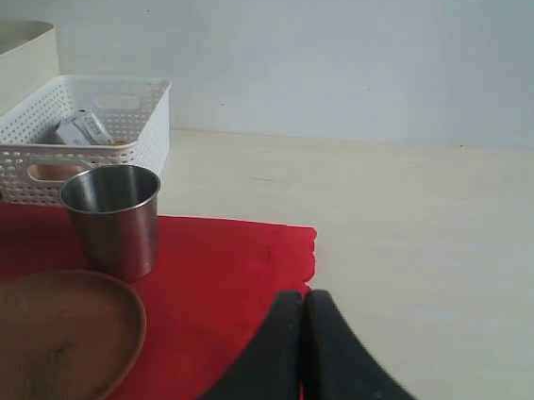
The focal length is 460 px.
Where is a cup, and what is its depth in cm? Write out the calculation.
Position in the image: (109, 201)
Opposite edges: (105, 272), (110, 166)
Size in the image = √((110 − 105)² + (272 − 166)²) = 106 px
Physical size ≈ 9.2 cm
Depth = focal length × physical size / size in the image = 460 × 9.2 / 106 = 39.9 cm
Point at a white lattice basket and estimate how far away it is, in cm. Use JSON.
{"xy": [130, 105], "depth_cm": 62.5}
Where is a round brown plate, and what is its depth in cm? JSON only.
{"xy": [74, 325], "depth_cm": 34.7}
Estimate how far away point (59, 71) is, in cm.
61.1
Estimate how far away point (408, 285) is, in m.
0.42
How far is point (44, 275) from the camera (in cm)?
37.9
